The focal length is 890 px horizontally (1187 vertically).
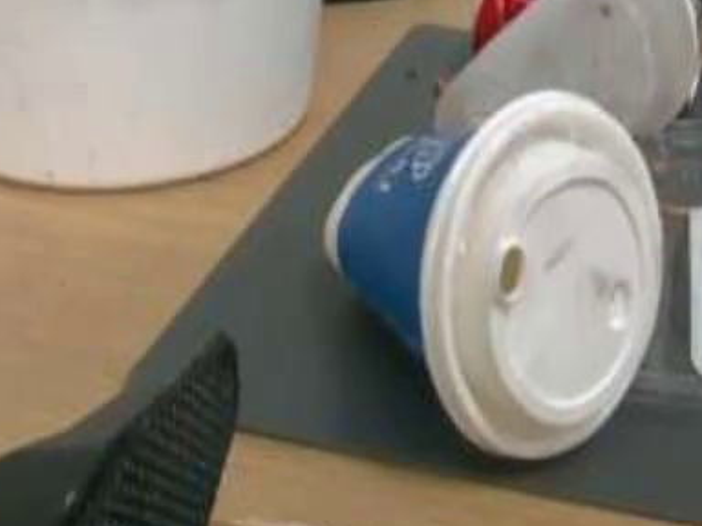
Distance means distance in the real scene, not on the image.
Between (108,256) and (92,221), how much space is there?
3.1cm

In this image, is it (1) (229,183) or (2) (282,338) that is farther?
(1) (229,183)

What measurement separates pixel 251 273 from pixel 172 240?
45mm

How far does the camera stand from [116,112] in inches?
16.50

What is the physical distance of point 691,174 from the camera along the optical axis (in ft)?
1.418

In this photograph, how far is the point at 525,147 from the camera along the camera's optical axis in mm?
259

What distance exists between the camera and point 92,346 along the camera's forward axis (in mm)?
347

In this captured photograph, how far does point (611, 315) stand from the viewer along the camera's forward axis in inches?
10.61

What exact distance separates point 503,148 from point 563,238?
2.7cm

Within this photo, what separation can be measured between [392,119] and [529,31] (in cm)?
12.0

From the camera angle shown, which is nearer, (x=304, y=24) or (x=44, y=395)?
(x=44, y=395)

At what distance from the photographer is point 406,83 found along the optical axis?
55.0 centimetres

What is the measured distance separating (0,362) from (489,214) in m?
0.187

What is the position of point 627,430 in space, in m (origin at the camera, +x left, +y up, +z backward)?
(-0.093, -0.042, -0.291)

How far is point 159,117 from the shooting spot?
0.426 meters

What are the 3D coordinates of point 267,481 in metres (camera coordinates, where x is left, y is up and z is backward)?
(0.024, -0.050, -0.283)

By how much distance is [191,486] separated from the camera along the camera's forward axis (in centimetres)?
11.0

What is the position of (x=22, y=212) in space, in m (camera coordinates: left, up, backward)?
(0.142, 0.017, -0.430)

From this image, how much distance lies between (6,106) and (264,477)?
8.29 inches

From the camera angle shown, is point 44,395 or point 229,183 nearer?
point 44,395

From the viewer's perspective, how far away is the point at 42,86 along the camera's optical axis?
0.413m
